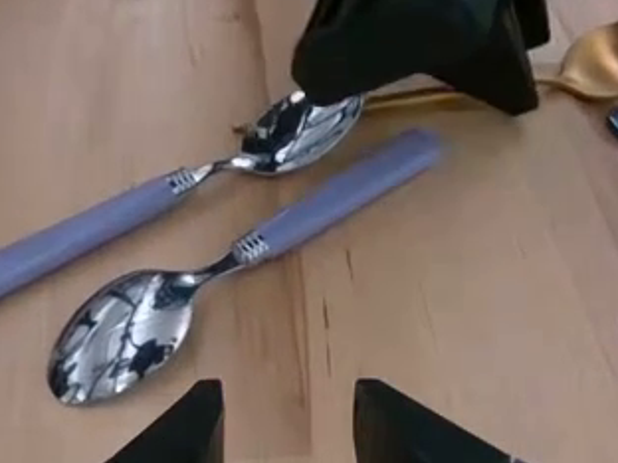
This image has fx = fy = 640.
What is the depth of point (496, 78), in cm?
23.5
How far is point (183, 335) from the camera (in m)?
0.204
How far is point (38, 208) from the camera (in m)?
0.243
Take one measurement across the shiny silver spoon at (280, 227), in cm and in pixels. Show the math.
Physical span: about 16.6 cm
Edges: (50, 381), (426, 131)
Span in pixels = sqrt((426 - 50)^2 + (381 - 131)^2) = 452 px
